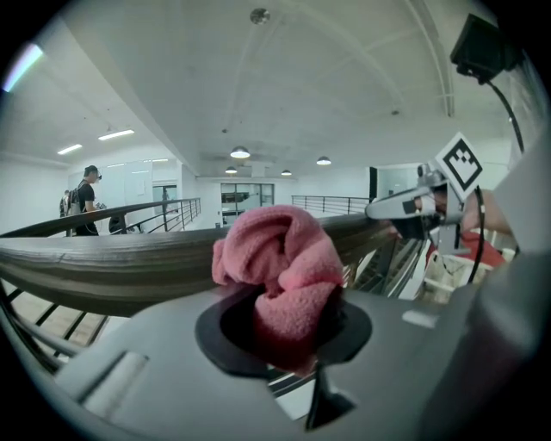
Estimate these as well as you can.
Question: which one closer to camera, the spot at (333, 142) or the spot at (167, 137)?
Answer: The spot at (167, 137)

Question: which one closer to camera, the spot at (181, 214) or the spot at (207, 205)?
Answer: The spot at (181, 214)

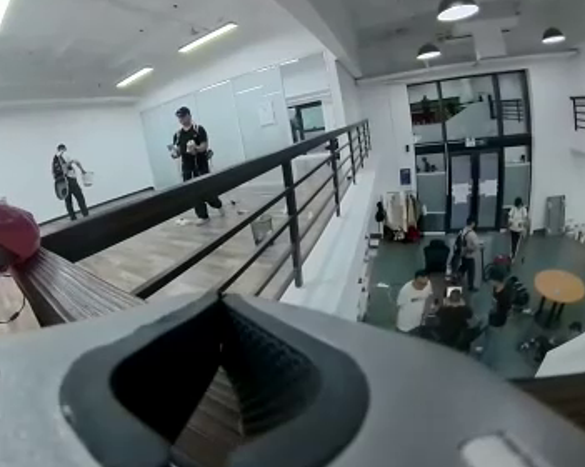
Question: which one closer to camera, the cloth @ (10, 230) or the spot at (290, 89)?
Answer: The cloth @ (10, 230)

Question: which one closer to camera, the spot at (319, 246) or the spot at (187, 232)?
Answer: The spot at (319, 246)

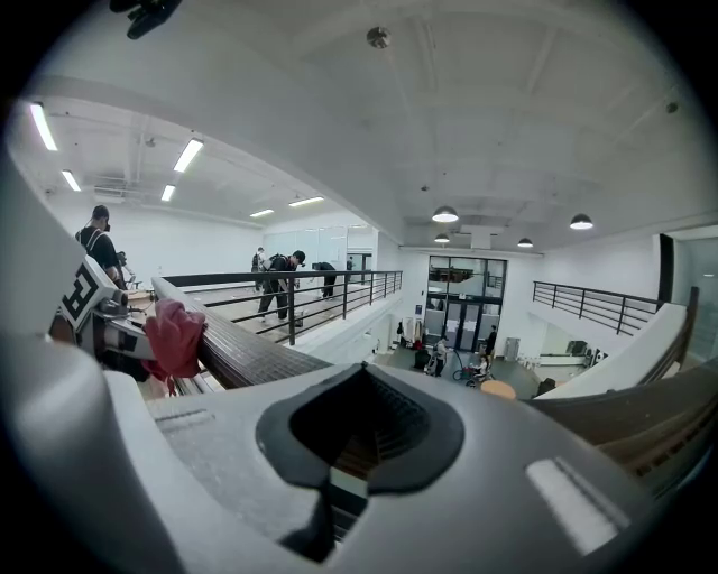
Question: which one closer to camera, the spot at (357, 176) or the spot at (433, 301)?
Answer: The spot at (357, 176)

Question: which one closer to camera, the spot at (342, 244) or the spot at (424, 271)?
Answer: The spot at (342, 244)

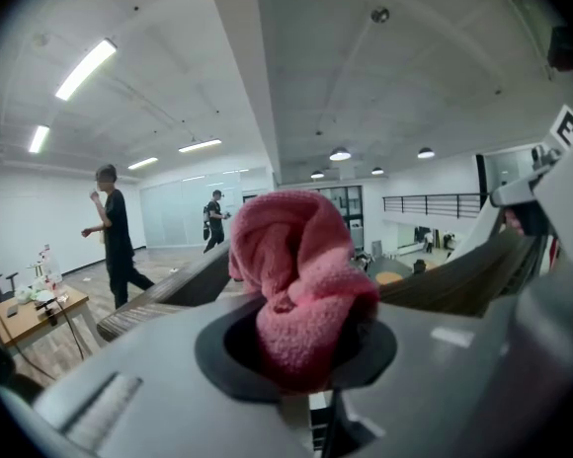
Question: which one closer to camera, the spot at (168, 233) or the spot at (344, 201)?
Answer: The spot at (168, 233)

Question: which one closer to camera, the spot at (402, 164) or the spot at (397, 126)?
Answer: The spot at (397, 126)

